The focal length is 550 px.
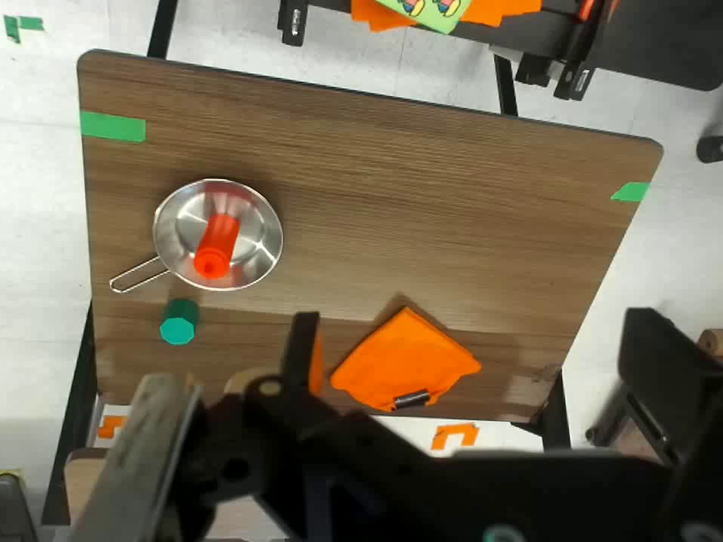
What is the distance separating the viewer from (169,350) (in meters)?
0.709

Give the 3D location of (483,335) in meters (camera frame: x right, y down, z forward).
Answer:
(0.166, 0.088, 0.748)

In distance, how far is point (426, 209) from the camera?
0.640 metres

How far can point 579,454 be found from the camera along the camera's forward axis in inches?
3.93

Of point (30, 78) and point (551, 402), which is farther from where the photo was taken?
point (30, 78)

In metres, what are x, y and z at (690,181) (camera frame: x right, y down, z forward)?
(0.895, -0.245, 1.480)

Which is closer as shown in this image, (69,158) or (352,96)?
(352,96)

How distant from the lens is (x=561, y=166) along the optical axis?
629 mm

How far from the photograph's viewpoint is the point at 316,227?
637mm

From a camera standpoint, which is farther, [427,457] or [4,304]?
[4,304]

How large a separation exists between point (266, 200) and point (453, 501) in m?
0.527

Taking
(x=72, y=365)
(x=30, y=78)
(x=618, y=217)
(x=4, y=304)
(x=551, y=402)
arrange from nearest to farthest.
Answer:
1. (x=618, y=217)
2. (x=551, y=402)
3. (x=30, y=78)
4. (x=4, y=304)
5. (x=72, y=365)

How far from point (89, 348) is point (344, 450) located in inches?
28.91

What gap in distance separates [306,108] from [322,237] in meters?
0.150

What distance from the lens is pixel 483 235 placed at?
66.5cm

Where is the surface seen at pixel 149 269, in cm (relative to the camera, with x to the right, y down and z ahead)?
(-24.4, -0.1, 64.3)

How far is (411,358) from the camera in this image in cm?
74.4

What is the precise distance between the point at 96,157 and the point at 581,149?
0.521 meters

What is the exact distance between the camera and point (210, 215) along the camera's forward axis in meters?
0.606

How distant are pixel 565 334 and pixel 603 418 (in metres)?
1.417

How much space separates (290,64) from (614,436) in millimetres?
1695

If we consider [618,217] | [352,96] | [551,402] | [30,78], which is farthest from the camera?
[30,78]

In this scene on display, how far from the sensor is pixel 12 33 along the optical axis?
3.594 feet
